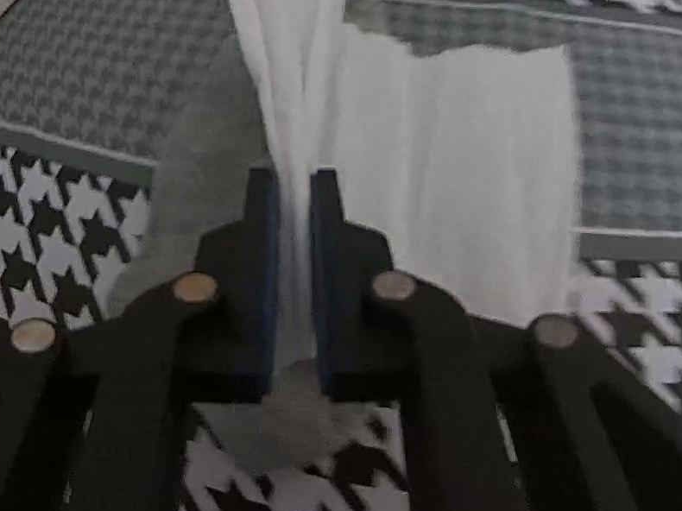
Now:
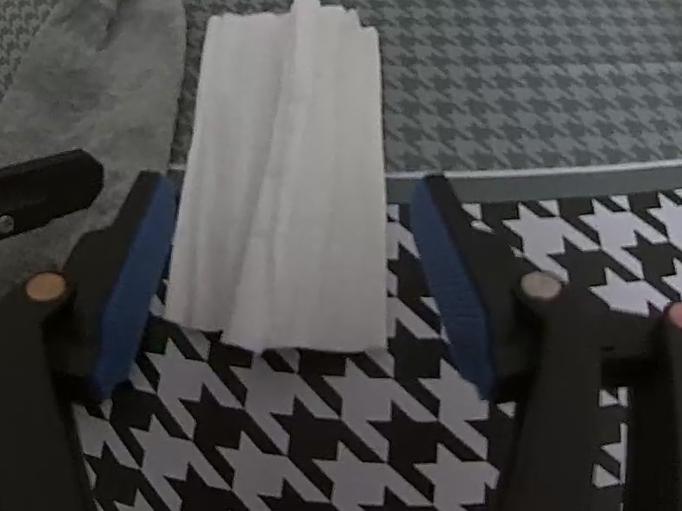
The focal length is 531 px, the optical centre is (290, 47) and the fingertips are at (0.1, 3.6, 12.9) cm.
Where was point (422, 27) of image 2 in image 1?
[614, 84]
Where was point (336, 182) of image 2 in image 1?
[552, 231]
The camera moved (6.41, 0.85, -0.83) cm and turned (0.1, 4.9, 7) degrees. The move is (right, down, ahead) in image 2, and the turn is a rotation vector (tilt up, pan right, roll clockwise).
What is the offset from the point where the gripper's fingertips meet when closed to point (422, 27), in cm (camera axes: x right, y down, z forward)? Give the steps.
Same point in image 1: (614, 84)
Lens distortion: too large to triangulate
Estimated depth ≈ 20.2 cm
Right of the camera = (x - centre x) * depth / focal length = (422 - 290) * 20.2 / 531 = 5.0 cm
Down from the camera = (y - centre y) * depth / focal length = (27 - 47) * 20.2 / 531 = -0.8 cm
From the fingertips = (right, down, depth) - fingertips = (5.0, -0.8, 20.2) - (0.1, 3.6, 12.9) = (4.9, -4.4, 7.3) cm
Would the fingertips close on that exact spot? no
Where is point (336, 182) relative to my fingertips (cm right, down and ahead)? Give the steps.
Same point in image 1: (552, 231)
Lens distortion: too large to triangulate
Estimated depth ≈ 15.1 cm
Right of the camera ≈ 1.3 cm
Down from the camera ≈ 4.0 cm
From the fingertips = (right, down, depth) - fingertips = (1.3, 4.0, 15.1) - (0.1, 3.6, 12.9) = (1.2, 0.4, 2.2) cm
Would the fingertips close on that exact spot? no
